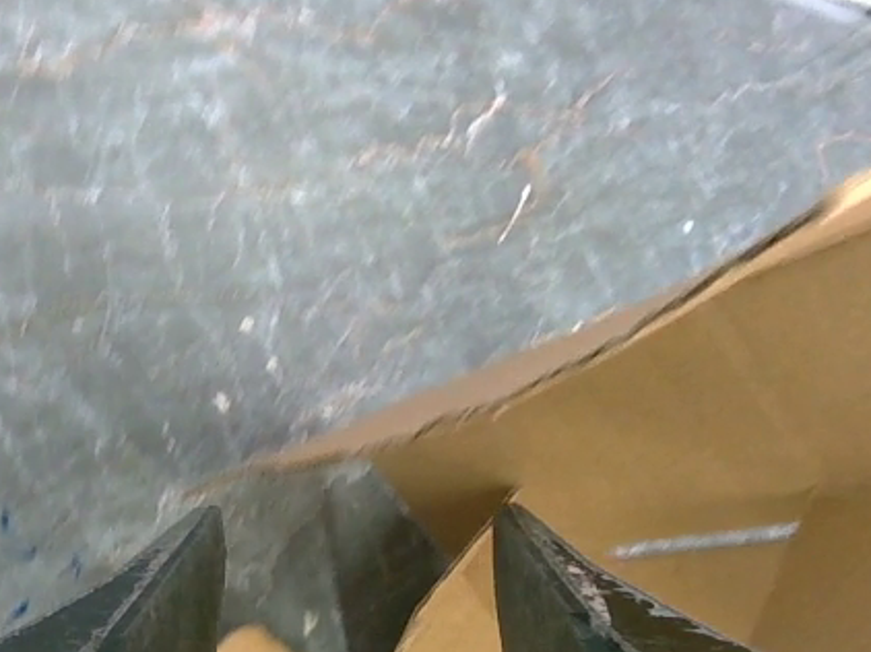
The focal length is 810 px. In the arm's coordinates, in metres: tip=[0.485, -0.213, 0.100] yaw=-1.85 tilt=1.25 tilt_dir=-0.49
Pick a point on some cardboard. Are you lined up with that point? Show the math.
Cardboard: pixel (818, 386)
Where the gripper would land if lowered straight down: (183, 575)
Gap right in the image: about 0.078 m
Gap up in the image: about 0.026 m
Image right, in the arm's axes = (cos(yaw), sin(yaw)) = (cos(-1.85), sin(-1.85)) = (-0.276, -0.961)
Image up, in the arm's axes = (-sin(yaw), cos(yaw)) = (0.961, -0.276)
Move = gap right * image right + gap up * image up = 0.078 * (-0.276, -0.961) + 0.026 * (0.961, -0.276) = (0.003, -0.082) m
Goal = tip + move = (0.485, -0.213) + (0.003, -0.082) = (0.488, -0.295) m
Distance to move = sqrt(0.003^2 + (-0.082)^2) = 0.082 m
Lined up (within 0.02 m)? 0.082 >= 0.02, so no
